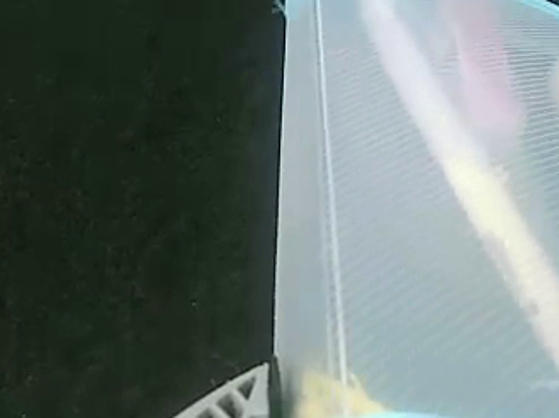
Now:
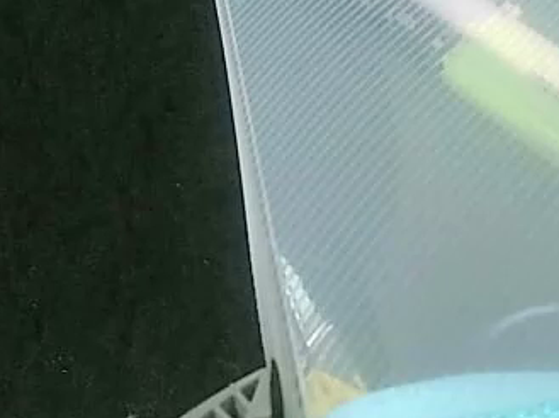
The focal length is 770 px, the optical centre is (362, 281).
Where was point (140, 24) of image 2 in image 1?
[176, 160]
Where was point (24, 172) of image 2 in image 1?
[39, 280]
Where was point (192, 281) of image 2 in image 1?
hidden
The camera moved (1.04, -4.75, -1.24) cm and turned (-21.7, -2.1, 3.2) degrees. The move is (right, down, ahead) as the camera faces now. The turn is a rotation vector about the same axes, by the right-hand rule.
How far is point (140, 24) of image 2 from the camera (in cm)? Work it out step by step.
Match in image 1: (176, 160)
Lens distortion: small
With the camera's turn undone = (176, 160) rotated by (21.7, 2.1, -3.2) degrees = (165, -160)
Parallax in y = -160 - 24 = -184 px
Pixels from centre = -160 - 281 = -441 px
Depth = (focal length * move down - pixels from centre * move ahead) / parallax = (770 * (-4.75) - (-441) * (-1.24)) / (-184) = (-3657.5 - 546.84) / (-184) = -4204.34 / (-184) = 22.8 cm
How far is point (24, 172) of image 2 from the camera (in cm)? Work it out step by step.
Match in image 1: (39, 280)
Lens distortion: small
With the camera's turn undone = (39, 280) rotated by (21.7, 2.1, -3.2) degrees = (42, -5)
Parallax in y = -5 - 172 = -177 px
Pixels from centre = -5 - 281 = -286 px
Depth = (focal length * move down - pixels from centre * move ahead) / parallax = (770 * (-4.75) - (-286) * (-1.24)) / (-177) = (-3657.5 - 354.64) / (-177) = -4012.14 / (-177) = 22.7 cm
